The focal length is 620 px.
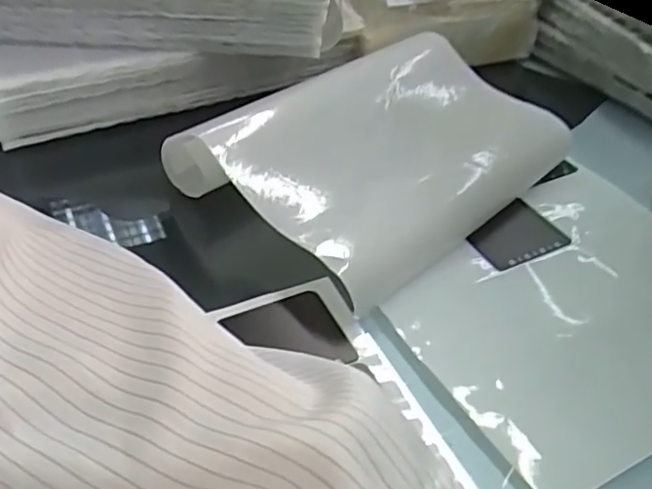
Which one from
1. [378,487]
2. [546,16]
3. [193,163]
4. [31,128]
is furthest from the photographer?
[546,16]

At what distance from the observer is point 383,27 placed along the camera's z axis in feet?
1.536

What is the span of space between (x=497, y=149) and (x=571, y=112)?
127 millimetres

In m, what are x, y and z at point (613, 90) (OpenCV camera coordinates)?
(0.224, -0.120, 0.480)

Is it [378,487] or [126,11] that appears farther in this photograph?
[126,11]

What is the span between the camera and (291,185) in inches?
13.50

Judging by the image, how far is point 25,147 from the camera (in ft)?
1.352

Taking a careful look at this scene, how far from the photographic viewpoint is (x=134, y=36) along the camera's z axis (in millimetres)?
418

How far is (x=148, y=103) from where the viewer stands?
1.422ft

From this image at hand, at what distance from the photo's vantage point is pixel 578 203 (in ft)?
1.263

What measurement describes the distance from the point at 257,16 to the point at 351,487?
0.325 m

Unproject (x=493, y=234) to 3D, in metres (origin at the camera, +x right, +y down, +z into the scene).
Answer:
(0.101, -0.006, 0.370)

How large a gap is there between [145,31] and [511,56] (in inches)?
11.89

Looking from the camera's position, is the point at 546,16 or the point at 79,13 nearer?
the point at 79,13

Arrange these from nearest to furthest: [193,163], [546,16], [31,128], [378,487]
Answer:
[378,487] < [193,163] < [31,128] < [546,16]

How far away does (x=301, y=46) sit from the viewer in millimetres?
421

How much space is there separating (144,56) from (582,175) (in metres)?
0.303

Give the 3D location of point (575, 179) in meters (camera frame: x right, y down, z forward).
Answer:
(0.162, -0.042, 0.400)

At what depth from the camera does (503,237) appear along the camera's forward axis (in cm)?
37.1

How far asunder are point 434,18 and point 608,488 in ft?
1.163

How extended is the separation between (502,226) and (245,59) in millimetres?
210

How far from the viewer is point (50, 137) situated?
417mm

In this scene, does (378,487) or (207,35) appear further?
(207,35)
